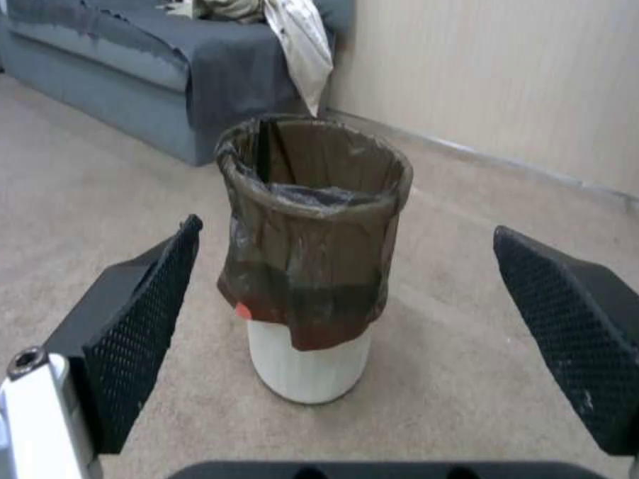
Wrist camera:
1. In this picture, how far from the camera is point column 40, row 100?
138.0 cm
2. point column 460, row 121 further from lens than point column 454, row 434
yes
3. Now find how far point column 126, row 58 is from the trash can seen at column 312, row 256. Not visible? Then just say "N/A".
97.1 cm
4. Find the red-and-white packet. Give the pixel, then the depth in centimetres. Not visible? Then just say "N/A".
N/A
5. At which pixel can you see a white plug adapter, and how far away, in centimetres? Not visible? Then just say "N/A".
N/A
